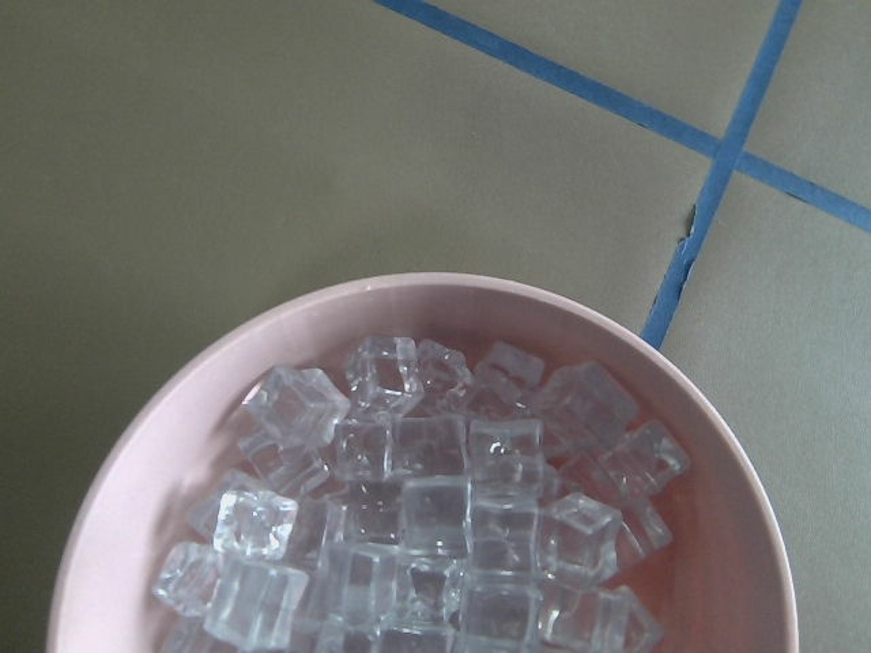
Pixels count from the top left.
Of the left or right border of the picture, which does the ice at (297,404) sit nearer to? Left
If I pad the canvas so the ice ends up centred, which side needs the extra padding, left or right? Left
